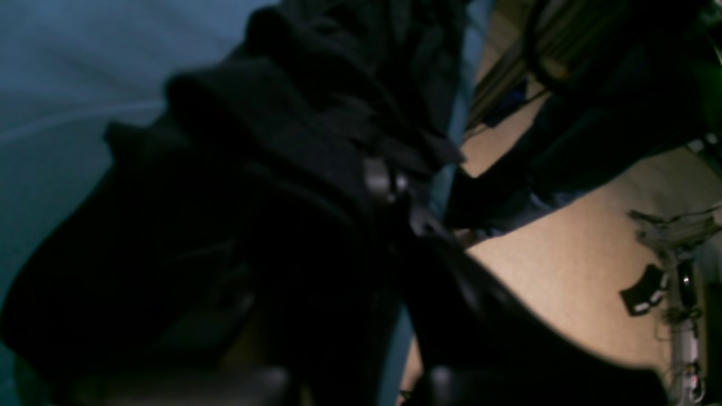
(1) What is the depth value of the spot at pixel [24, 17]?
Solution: About 196 millimeters.
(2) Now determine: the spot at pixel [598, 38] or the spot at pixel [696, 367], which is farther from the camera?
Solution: The spot at pixel [696, 367].
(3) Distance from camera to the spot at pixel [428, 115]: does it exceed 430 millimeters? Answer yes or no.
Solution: No.
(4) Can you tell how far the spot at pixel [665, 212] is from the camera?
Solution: About 1711 millimeters.
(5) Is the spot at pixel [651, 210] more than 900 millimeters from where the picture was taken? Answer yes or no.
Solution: Yes.
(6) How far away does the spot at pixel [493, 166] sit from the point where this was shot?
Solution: About 1034 millimeters.
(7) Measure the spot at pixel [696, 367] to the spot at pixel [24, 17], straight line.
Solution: About 1899 millimeters.
